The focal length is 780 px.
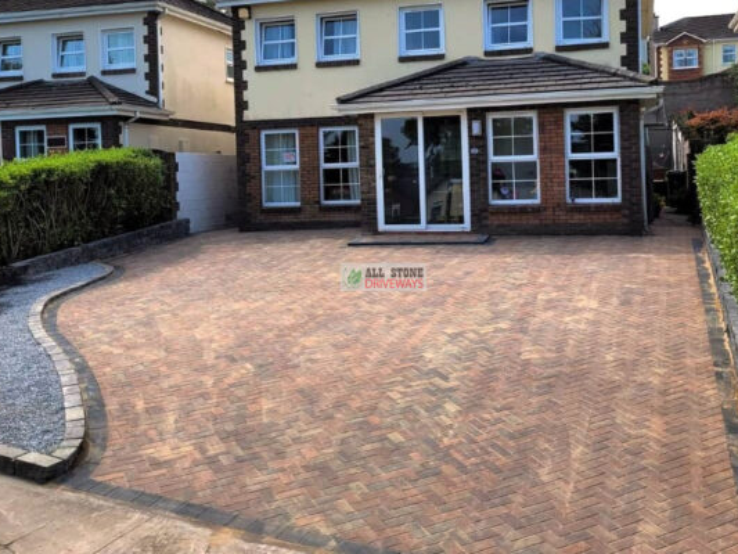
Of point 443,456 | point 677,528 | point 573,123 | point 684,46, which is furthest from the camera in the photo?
point 684,46

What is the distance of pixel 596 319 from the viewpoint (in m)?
8.77

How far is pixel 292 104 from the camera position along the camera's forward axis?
1982 centimetres

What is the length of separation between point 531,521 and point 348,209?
50.2 feet

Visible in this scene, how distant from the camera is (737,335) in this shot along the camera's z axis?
21.7 feet

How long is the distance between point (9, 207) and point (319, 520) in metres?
10.2

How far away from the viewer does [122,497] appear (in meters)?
5.10

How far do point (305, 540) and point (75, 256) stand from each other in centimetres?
1129

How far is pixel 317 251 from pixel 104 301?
5.07m

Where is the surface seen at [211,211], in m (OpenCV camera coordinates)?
(-4.24, -1.77, 21.16)

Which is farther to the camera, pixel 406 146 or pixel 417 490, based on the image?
pixel 406 146

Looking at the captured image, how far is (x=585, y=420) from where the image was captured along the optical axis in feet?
19.4

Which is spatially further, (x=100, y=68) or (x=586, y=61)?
(x=100, y=68)

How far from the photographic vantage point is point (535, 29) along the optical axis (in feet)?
58.4

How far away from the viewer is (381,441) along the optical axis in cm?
576

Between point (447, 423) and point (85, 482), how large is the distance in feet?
8.63

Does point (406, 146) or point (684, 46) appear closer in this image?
point (406, 146)

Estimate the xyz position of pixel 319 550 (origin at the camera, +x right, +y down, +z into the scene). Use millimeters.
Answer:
(-278, 1528, 4389)

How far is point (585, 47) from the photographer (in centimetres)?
1754

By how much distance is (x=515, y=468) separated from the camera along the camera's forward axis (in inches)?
206

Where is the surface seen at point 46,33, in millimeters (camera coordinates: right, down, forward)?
(-9310, -7015, 22817)

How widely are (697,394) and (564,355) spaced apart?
4.69 ft

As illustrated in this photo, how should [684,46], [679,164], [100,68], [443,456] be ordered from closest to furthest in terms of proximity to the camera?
1. [443,456]
2. [100,68]
3. [679,164]
4. [684,46]
